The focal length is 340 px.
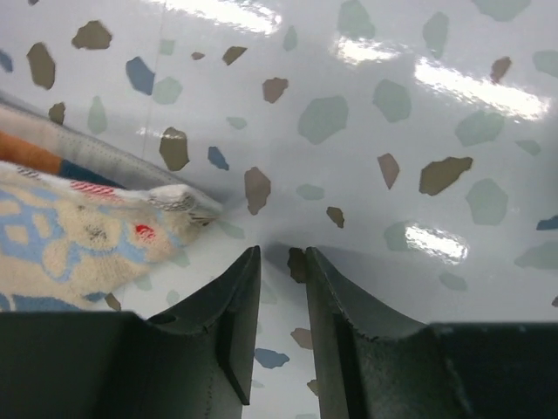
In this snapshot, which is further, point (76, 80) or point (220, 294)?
point (76, 80)

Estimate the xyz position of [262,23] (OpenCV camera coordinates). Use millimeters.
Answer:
(-9, -71, 126)

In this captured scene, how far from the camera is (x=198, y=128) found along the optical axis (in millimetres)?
144

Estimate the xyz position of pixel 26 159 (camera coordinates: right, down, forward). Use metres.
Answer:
(-0.122, -0.026, 0.159)

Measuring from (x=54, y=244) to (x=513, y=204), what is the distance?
0.196 meters

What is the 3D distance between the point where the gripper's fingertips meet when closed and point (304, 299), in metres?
0.026

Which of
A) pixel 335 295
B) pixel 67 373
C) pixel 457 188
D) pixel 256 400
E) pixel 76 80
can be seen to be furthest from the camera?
pixel 256 400

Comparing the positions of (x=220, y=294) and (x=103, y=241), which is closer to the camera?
(x=220, y=294)

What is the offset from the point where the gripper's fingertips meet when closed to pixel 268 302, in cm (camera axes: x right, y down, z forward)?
(-0.7, 2.4, 1.5)

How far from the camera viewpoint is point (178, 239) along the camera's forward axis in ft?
0.466

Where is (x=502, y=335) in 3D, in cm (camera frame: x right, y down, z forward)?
(2.1, 1.1, 3.2)

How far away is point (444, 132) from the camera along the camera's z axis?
4.87 inches

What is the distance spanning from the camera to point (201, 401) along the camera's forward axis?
0.060m

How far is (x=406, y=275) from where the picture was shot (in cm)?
14.4

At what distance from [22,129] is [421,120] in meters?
0.179

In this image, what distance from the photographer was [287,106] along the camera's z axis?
0.438ft

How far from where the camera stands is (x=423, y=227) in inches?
5.38

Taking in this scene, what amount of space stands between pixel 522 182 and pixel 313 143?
0.078 m

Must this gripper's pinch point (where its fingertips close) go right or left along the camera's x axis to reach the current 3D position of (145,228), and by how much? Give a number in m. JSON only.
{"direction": "left", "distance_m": 0.057}

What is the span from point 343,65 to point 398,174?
0.046 meters

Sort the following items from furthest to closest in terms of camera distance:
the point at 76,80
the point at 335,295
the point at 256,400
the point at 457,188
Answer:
the point at 256,400, the point at 76,80, the point at 457,188, the point at 335,295

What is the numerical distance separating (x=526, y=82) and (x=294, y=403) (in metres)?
0.177

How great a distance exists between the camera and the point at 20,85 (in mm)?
157

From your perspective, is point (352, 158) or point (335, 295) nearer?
point (335, 295)

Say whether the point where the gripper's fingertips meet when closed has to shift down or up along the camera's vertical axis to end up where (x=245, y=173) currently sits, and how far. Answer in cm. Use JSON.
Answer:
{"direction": "up", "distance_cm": 3.6}

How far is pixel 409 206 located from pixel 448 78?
0.156 feet

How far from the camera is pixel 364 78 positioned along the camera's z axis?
12.4 centimetres
